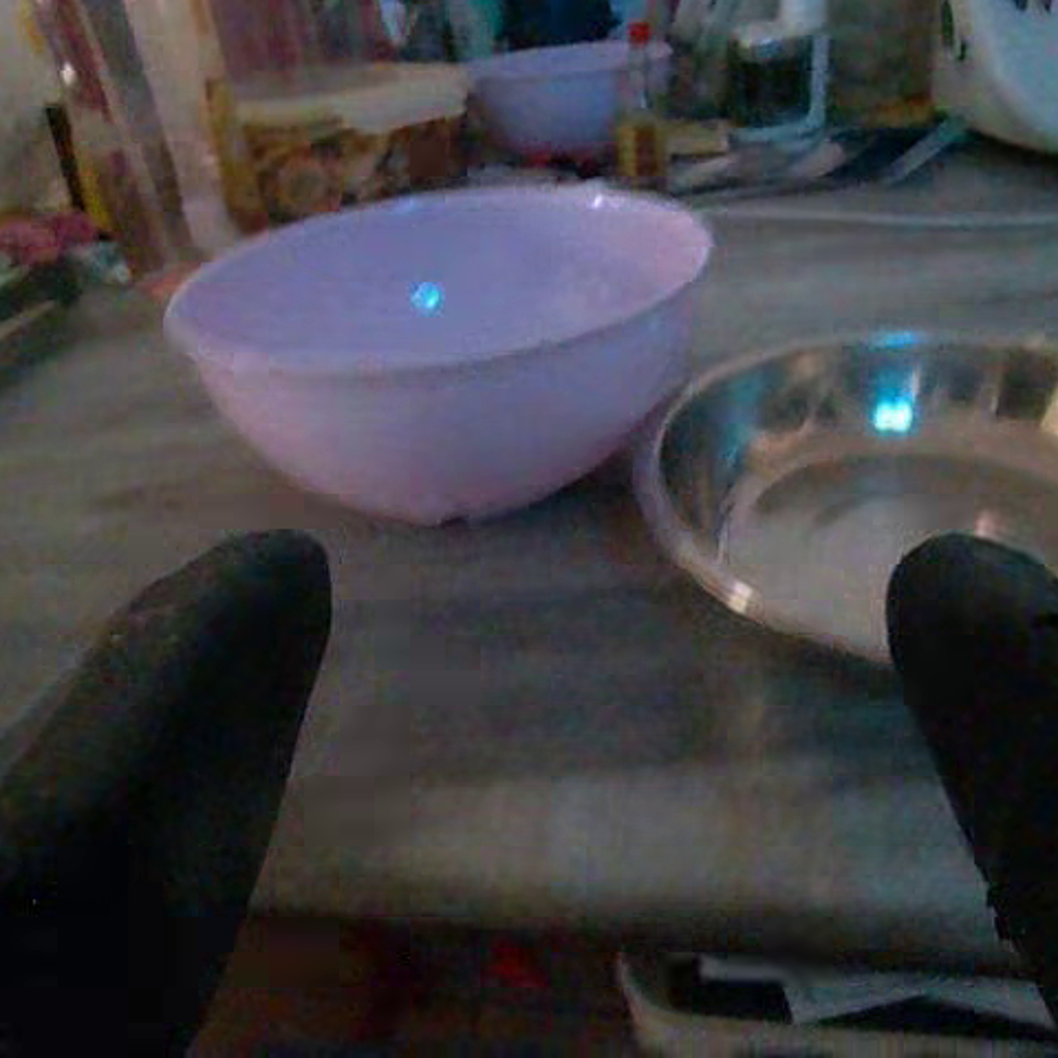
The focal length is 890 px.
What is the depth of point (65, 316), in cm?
45.0
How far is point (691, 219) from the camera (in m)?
0.252
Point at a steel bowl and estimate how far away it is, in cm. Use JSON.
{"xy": [799, 468], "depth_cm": 24.6}
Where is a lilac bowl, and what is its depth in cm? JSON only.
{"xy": [538, 362], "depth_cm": 19.3}
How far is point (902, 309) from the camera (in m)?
0.369
